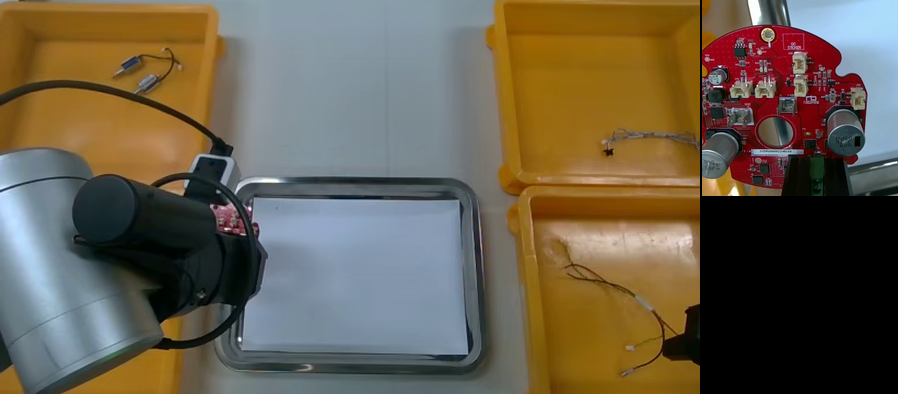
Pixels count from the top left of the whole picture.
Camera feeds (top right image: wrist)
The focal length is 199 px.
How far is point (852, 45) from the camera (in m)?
0.206
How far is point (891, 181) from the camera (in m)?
0.220
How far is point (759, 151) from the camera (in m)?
0.108
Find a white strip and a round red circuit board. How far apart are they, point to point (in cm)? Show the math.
White strip: pixel (777, 151), depth ~ 10.9 cm
Round red circuit board: pixel (783, 86), depth ~ 10.0 cm
Difference across the image ~ 3.7 cm
Depth difference = 10.9 - 10.0 = 0.9 cm
Total distance = sqrt(difference across the image**2 + depth difference**2) = sqrt(3.7**2 + 0.9**2) = 3.8 cm
